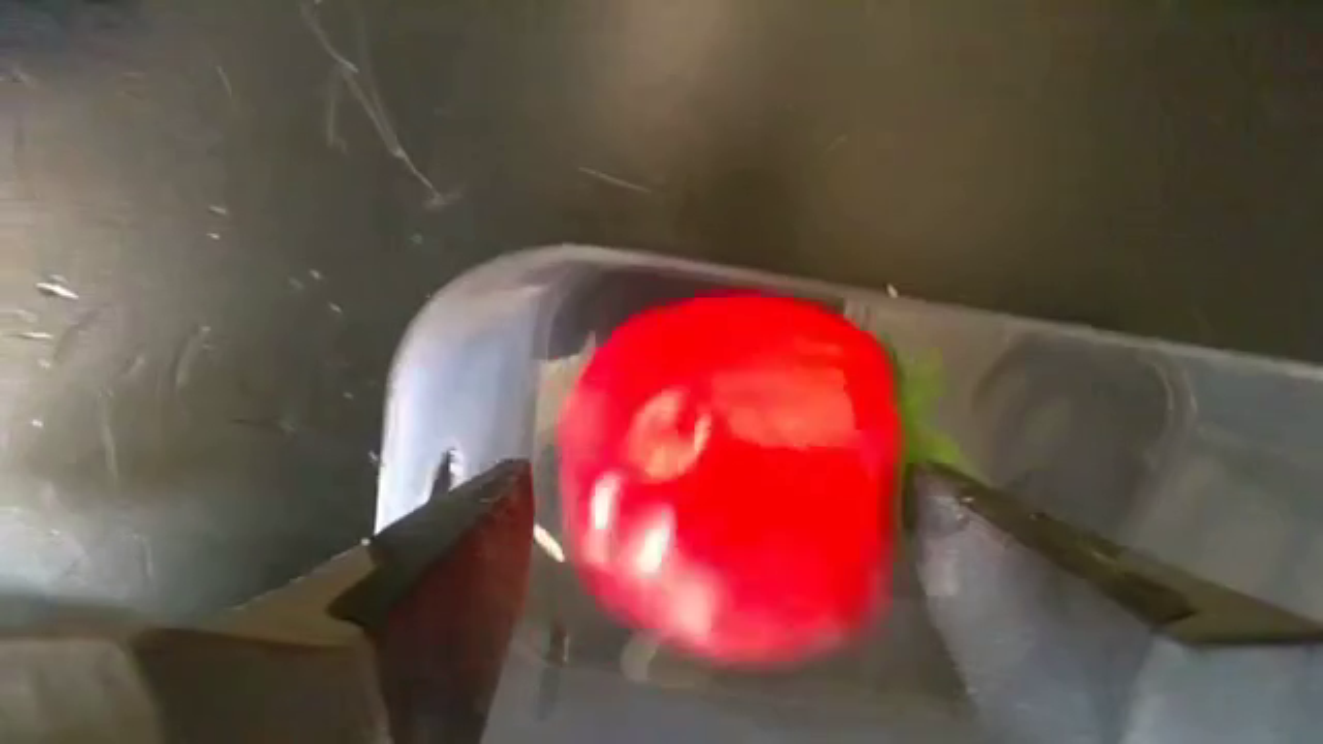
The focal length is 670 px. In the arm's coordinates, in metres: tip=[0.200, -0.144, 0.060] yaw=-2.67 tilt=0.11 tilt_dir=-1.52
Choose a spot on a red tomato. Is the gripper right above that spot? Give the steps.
Red tomato: pixel (728, 435)
Going straight down, the gripper lands at: (727, 494)
Offset right in the picture ≈ -0.001 m
Offset up in the picture ≈ 0.013 m
Picture right, in the arm's axes = (cos(yaw), sin(yaw)) = (cos(-2.67), sin(-2.67)) = (-0.891, -0.454)
Picture up, in the arm's axes = (-sin(yaw), cos(yaw)) = (0.454, -0.891)
Move = offset right * picture right + offset up * picture up = -0.001 * (-0.891, -0.454) + 0.013 * (0.454, -0.891) = (0.007, -0.011) m
Goal = tip + move = (0.200, -0.144) + (0.007, -0.011) = (0.207, -0.155) m
Length of the move = sqrt(0.007^2 + (-0.011)^2) = 0.013 m
Lined up (within 0.02 m)? 0.013 < 0.02, so yes
